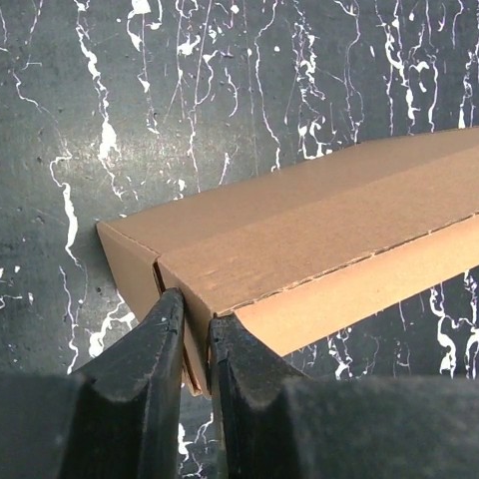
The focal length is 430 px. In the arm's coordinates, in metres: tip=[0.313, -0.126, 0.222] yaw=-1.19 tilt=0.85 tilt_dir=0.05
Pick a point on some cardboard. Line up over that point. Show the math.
Cardboard: pixel (301, 246)
Where the gripper would land: (112, 248)
Gap right in the picture: about 0.040 m
Gap up in the picture: about 0.016 m
Picture right, in the arm's axes = (cos(yaw), sin(yaw)) = (cos(-1.19), sin(-1.19)) = (0.372, -0.928)
Picture up, in the arm's axes = (-sin(yaw), cos(yaw)) = (0.928, 0.372)
Move = gap right * picture right + gap up * picture up = 0.040 * (0.372, -0.928) + 0.016 * (0.928, 0.372) = (0.030, -0.031) m
Goal = tip + move = (0.313, -0.126) + (0.030, -0.031) = (0.343, -0.157) m
Length of the move = sqrt(0.030^2 + (-0.031)^2) = 0.043 m
Lined up before the move (within 0.02 m)? 0.043 >= 0.02, so no
